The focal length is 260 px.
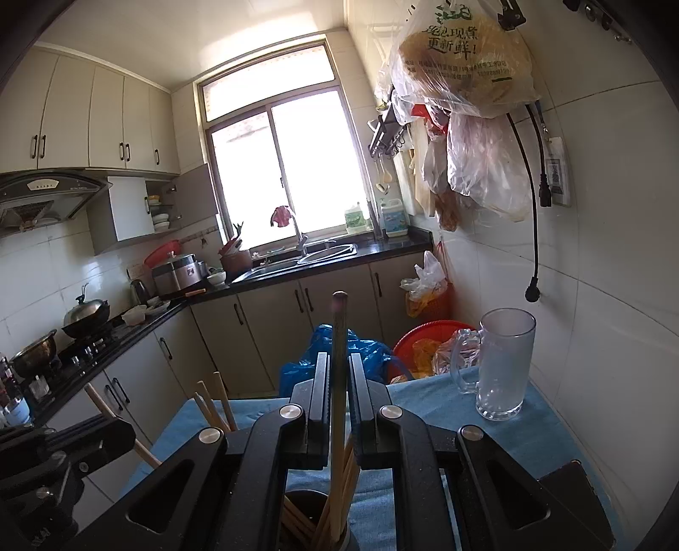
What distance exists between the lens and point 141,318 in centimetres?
113.4

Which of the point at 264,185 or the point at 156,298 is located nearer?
the point at 156,298

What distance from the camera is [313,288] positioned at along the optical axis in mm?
1359

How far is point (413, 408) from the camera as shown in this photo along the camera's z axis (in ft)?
1.259

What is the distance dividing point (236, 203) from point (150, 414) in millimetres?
1614

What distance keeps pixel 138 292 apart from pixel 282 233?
1.168 metres

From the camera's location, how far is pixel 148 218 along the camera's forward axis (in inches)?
55.82

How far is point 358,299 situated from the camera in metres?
1.362

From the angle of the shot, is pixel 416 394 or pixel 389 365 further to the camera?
pixel 389 365

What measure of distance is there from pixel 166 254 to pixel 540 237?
6.593ft

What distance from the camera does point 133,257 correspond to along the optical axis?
1533 mm

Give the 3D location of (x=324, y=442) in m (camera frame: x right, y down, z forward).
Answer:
(-0.003, 0.046, 0.070)

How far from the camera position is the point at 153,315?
119.2cm

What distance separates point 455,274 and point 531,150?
0.712 meters

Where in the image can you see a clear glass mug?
(501,365)

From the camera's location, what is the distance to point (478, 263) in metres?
0.763

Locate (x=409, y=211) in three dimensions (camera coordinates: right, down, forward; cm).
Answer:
(43.8, -47.7, 143.0)

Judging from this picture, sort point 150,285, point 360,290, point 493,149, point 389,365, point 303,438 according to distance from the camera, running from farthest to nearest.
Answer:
1. point 150,285
2. point 360,290
3. point 389,365
4. point 493,149
5. point 303,438
